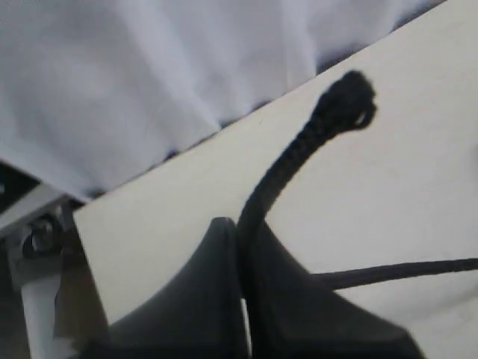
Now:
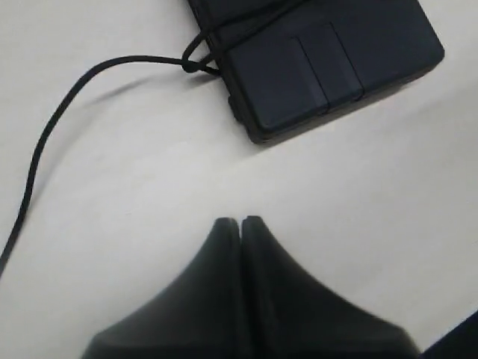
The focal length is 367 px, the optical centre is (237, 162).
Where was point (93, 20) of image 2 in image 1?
[321, 224]
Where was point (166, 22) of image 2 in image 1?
[382, 220]
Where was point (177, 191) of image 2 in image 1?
out of view
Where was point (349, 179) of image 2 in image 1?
out of view
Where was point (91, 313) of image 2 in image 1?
out of view
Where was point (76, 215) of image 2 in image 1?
out of view
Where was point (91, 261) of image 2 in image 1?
out of view
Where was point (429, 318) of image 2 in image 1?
out of view
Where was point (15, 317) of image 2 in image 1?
out of view
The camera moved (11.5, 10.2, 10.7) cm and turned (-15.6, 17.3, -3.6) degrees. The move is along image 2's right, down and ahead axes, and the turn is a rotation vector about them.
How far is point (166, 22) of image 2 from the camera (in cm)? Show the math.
Same point in image 1: (382, 220)
Lens distortion: small
Without the rotation = (382, 220) rotated by (15.6, -17.3, 3.6) degrees = (263, 123)
Shift in y = 123 - 22 = 101 px
Pixels from centre = 123 - 162 = -39 px
Depth = (focal length * move down - pixels from centre * move ahead) / shift = (367 * 10.2 - (-39) * 10.7) / 101 = (3743.4 - (-417.3)) / 101 = 4160.7 / 101 = 41.2 cm
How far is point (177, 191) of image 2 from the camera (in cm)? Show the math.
Same point in image 1: out of view, so can't triangulate
Estimated depth ≈ 39.0 cm
